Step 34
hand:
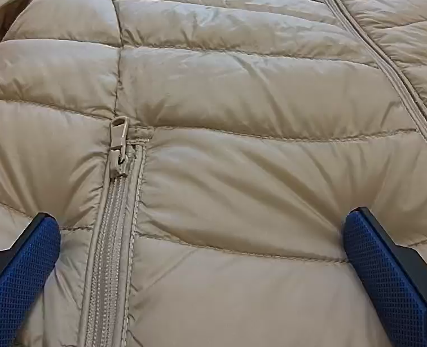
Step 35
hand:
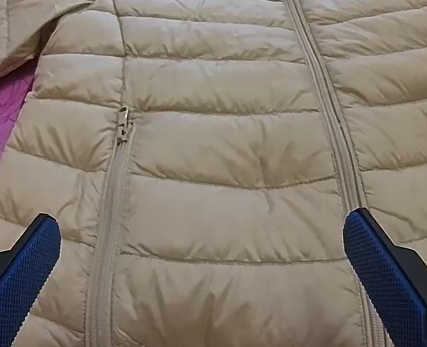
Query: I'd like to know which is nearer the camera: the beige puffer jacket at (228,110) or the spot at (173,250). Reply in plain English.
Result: The spot at (173,250).
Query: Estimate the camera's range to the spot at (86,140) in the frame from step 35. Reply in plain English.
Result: Depth: 0.204 meters.
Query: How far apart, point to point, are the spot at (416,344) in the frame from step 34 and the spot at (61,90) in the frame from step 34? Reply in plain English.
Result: I'd say 0.151 meters.
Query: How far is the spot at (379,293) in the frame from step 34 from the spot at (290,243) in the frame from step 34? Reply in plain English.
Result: About 0.030 meters, straight-line.
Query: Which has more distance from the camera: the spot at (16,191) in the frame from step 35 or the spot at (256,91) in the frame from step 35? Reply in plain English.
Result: The spot at (256,91) in the frame from step 35 is farther.
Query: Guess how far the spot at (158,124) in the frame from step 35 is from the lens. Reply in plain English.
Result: Its depth is about 0.207 meters.
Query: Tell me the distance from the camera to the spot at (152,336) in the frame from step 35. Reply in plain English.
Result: Looks like 0.147 meters.
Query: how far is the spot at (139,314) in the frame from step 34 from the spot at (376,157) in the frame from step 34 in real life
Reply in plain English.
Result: About 0.093 meters apart.
